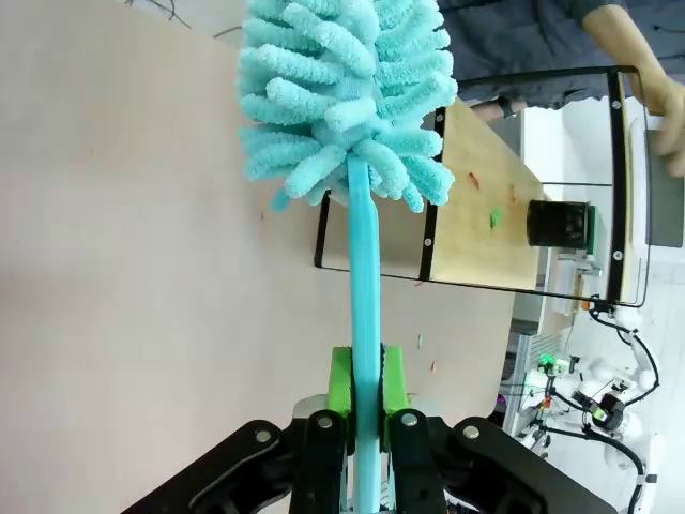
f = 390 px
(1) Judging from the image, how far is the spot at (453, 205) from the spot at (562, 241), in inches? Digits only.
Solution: 11.9
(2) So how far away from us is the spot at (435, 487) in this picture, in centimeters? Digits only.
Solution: 7.7
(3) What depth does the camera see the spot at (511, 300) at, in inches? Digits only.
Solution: 40.6
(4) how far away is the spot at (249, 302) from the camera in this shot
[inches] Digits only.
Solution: 16.2
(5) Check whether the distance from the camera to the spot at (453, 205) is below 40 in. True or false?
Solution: true
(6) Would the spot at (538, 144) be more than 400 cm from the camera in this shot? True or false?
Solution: false
